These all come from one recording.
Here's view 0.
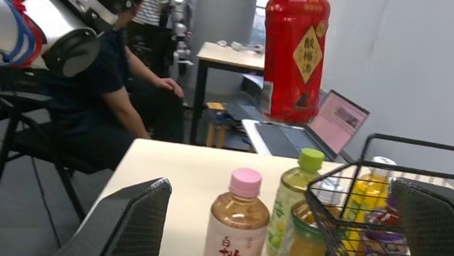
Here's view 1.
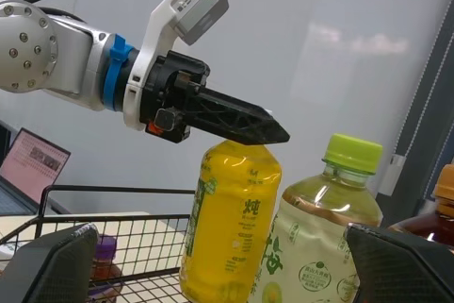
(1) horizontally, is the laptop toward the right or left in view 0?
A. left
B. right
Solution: B
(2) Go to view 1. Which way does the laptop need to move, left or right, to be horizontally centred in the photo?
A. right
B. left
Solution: A
